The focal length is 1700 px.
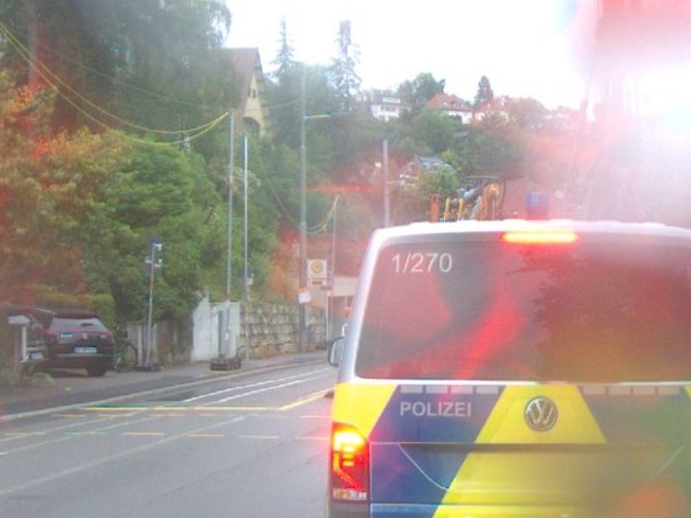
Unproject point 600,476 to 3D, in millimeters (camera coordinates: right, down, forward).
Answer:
(1045, 848, 6894)

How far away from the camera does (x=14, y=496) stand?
14.8m

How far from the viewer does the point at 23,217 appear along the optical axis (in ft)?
95.0

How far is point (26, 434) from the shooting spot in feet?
71.0

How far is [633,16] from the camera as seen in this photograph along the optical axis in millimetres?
57682

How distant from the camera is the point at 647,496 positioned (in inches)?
271

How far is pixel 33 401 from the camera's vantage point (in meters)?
28.6

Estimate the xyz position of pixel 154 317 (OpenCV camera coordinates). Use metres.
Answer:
(-4.49, 1.33, 40.88)

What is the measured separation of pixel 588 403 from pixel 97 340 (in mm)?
30778

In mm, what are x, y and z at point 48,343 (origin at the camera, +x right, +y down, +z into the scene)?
(-6090, 1666, 35754)

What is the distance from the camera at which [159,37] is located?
5102 centimetres

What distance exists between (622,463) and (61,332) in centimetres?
3072

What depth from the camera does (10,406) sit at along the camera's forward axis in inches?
1057

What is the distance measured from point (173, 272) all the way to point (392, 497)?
37.5 m

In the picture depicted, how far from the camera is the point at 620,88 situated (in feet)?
189
